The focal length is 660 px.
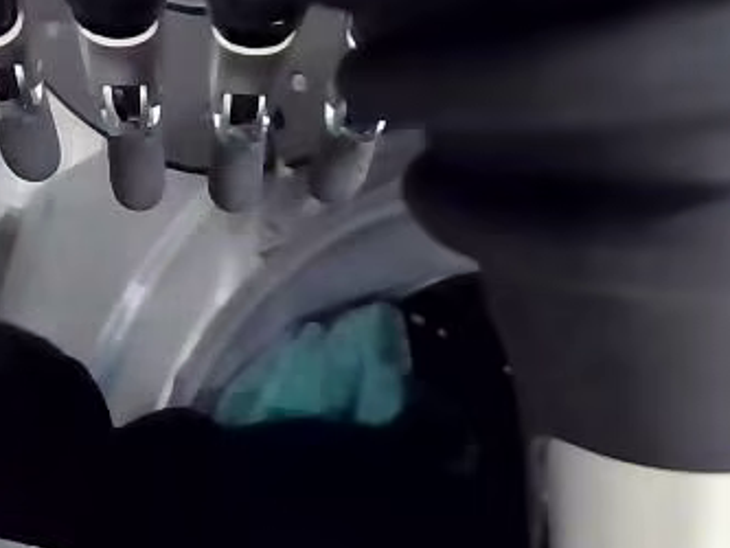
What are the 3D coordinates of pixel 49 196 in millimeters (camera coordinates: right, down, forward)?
(-294, -73, 584)

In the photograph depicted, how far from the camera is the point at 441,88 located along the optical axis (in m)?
0.06

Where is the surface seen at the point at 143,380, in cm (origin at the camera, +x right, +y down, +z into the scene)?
(-13.9, 6.7, 39.9)

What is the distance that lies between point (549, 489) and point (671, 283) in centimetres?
3.0

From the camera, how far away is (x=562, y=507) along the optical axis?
0.07 meters

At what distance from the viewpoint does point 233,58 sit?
13.2 centimetres

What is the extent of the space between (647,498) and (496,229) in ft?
0.10

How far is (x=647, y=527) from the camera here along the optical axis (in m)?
0.07

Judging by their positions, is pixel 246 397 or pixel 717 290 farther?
pixel 246 397

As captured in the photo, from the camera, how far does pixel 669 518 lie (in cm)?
6.7

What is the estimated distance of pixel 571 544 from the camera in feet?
0.24

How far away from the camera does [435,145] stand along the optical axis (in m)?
0.07

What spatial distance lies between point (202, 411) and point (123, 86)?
0.25 meters

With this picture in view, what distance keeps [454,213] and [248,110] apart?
0.10 metres

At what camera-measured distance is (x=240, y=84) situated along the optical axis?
0.466 feet

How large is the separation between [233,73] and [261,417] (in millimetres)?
246

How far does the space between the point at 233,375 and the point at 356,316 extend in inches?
3.15

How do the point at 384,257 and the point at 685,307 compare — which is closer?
the point at 685,307

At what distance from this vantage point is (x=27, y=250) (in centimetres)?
56.1

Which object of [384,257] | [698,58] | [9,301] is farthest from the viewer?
[9,301]

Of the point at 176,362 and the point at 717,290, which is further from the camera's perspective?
the point at 176,362

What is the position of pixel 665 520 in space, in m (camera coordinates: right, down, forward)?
(0.028, 0.024, 0.068)

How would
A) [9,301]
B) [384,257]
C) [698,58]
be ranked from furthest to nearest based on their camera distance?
[9,301], [384,257], [698,58]
